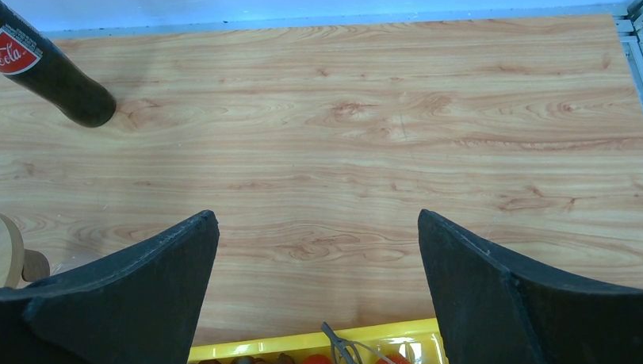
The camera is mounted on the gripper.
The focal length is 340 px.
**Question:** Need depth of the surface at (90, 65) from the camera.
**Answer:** 0.537 m

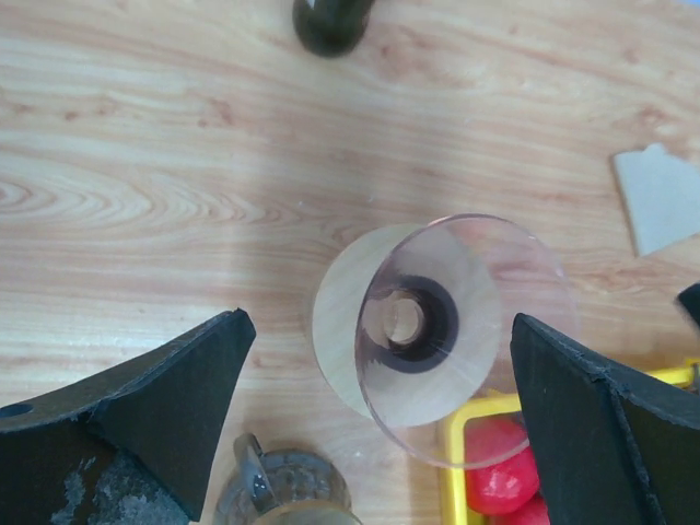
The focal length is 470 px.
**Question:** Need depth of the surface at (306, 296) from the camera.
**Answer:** 0.412 m

